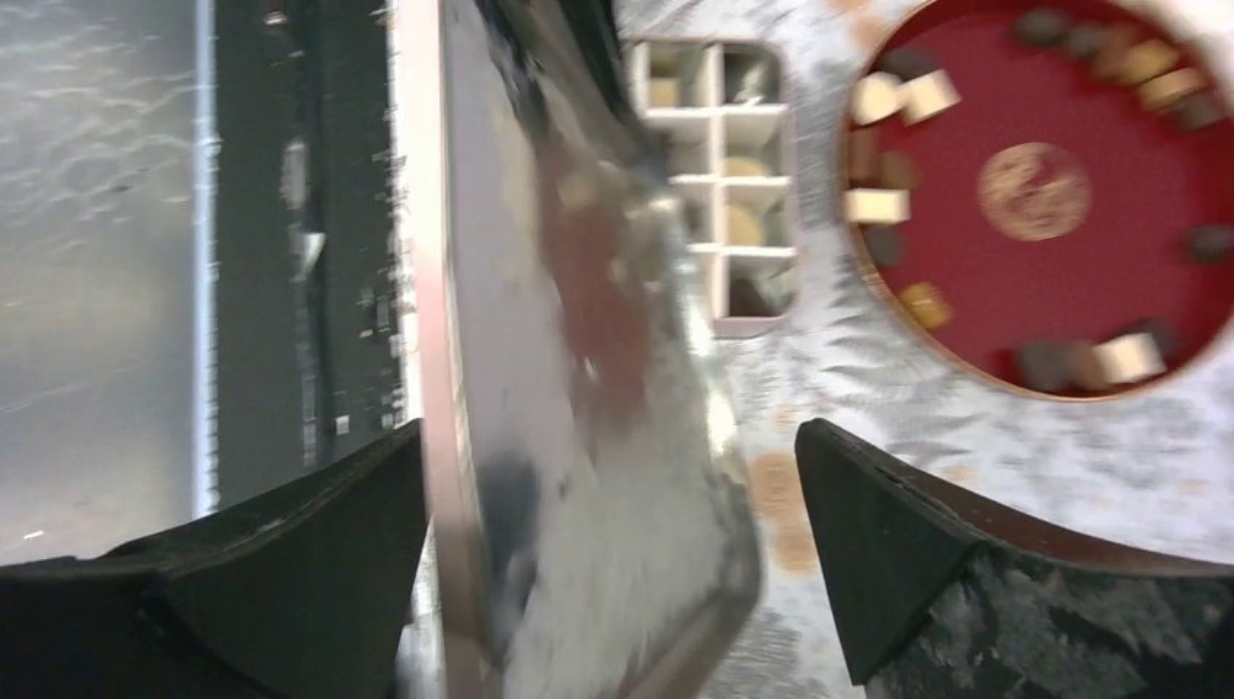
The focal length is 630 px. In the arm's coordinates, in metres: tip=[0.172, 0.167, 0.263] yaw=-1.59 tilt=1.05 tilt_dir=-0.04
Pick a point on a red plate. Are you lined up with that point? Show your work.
Red plate: at (1068, 287)
Spot straight below the gripper: (608, 453)
Gap right in the image ≈ 0.320 m
Gap up in the image ≈ 0.111 m
Image right, in the arm's axes = (cos(yaw), sin(yaw)) = (cos(-1.59), sin(-1.59)) = (-0.019, -1.000)
Image up, in the arm's axes = (-sin(yaw), cos(yaw)) = (1.000, -0.019)
Move = gap right × image right + gap up × image up = 0.320 × (-0.019, -1.000) + 0.111 × (1.000, -0.019) = (0.105, -0.322) m
Goal = tip + move = (0.172, 0.167) + (0.105, -0.322) = (0.277, -0.155) m
Distance to move = √(0.105² + (-0.322)²) = 0.339 m
Lined up (within 0.02 m)? 0.339 ≥ 0.02, so no
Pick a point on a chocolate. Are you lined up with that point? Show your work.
Chocolate: at (885, 241)
Spot straight below the gripper: (608, 453)
Gap right in the image ≈ 0.182 m
Gap up in the image ≈ 0.137 m
Image right, in the arm's axes = (cos(yaw), sin(yaw)) = (cos(-1.59), sin(-1.59)) = (-0.019, -1.000)
Image up, in the arm's axes = (-sin(yaw), cos(yaw)) = (1.000, -0.019)
Move = gap right × image right + gap up × image up = 0.182 × (-0.019, -1.000) + 0.137 × (1.000, -0.019) = (0.134, -0.185) m
Goal = tip + move = (0.172, 0.167) + (0.134, -0.185) = (0.306, -0.018) m
Distance to move = √(0.134² + (-0.185)²) = 0.228 m
Lined up (within 0.02 m)? 0.228 ≥ 0.02, so no
